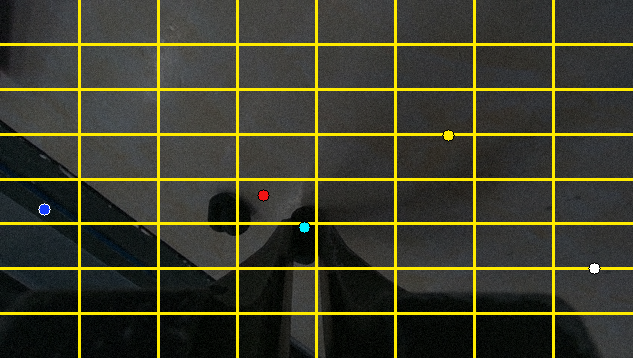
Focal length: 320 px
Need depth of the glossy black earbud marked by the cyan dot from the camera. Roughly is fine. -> 15 centimetres
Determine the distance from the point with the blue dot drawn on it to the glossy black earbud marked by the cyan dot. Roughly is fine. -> 27 centimetres
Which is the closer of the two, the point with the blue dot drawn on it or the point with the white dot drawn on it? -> The point with the white dot drawn on it
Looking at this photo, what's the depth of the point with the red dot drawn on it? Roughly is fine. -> 16 centimetres
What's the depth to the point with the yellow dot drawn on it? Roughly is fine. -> 10 centimetres
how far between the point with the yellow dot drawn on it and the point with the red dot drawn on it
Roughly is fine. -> 9 centimetres
